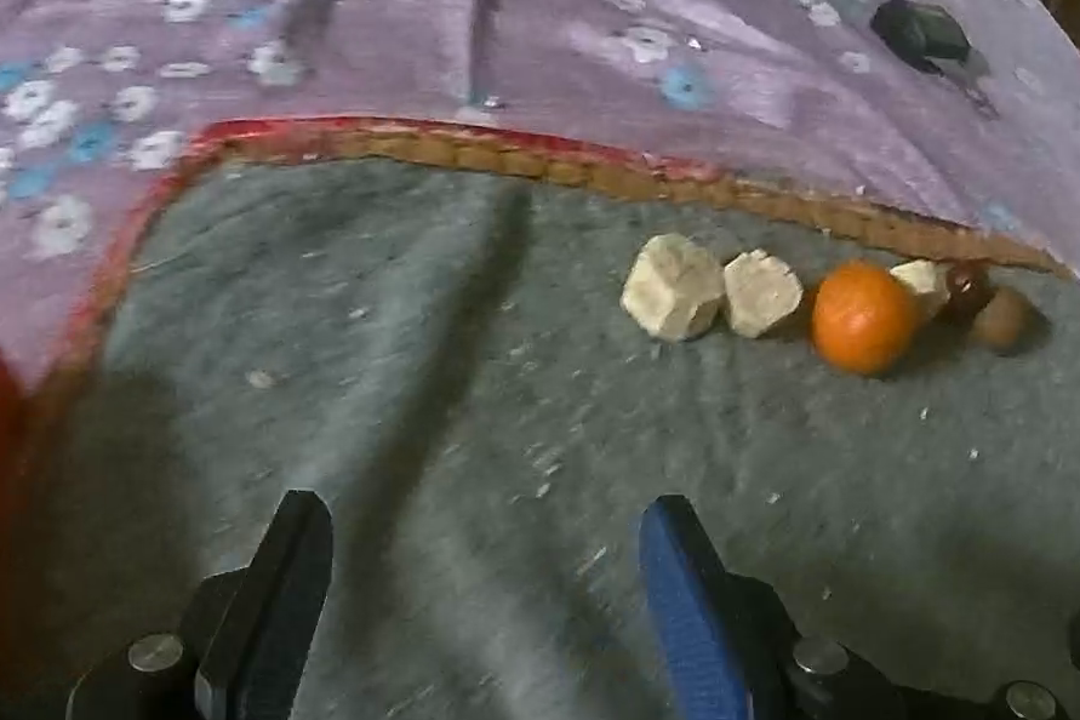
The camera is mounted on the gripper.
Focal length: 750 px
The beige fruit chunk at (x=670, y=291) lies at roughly 21.0 centimetres from the camera.
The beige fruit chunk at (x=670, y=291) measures 2.9 centimetres across.
